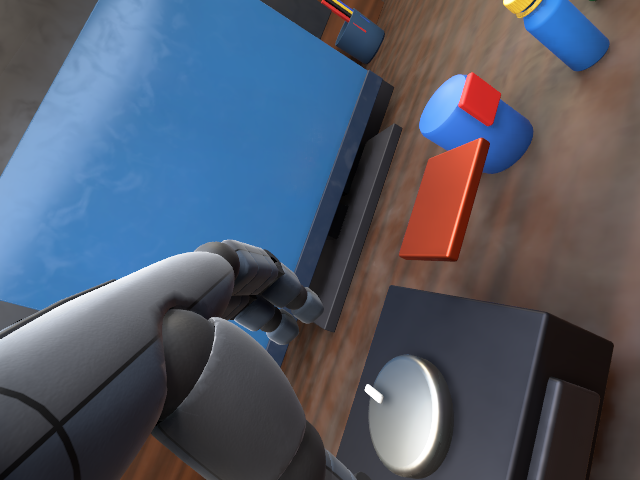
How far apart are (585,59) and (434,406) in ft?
0.91

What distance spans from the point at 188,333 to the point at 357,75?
0.55 metres

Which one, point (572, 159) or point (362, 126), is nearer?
point (572, 159)

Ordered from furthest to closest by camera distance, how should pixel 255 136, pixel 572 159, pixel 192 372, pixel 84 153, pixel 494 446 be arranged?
pixel 255 136 > pixel 84 153 > pixel 572 159 > pixel 494 446 > pixel 192 372

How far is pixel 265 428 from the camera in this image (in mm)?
68

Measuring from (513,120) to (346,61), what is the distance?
1.107 feet

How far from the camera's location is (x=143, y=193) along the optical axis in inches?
15.80

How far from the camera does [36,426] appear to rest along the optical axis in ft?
0.13

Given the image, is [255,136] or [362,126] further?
[362,126]

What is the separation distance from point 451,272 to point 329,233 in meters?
0.25

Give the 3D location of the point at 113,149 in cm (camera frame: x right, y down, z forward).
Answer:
(-25.7, -11.3, 39.1)

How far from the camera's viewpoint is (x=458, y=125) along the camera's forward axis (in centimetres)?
25.3

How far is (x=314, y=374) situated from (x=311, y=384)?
0.01m

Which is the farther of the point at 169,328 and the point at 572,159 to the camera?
the point at 572,159

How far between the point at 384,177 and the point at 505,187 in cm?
23.2

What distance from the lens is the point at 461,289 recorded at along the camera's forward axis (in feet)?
0.90

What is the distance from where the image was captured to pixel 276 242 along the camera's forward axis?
46.0cm

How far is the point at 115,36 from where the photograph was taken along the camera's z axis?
39.6 cm

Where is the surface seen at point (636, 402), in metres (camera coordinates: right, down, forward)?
(0.154, 0.079, 0.153)

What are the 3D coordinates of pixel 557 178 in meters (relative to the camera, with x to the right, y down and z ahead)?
(0.177, -0.046, 0.234)

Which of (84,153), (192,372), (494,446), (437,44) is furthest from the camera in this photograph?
(437,44)

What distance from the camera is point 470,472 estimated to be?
13.6 cm

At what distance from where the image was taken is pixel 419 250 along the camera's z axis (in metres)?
0.18
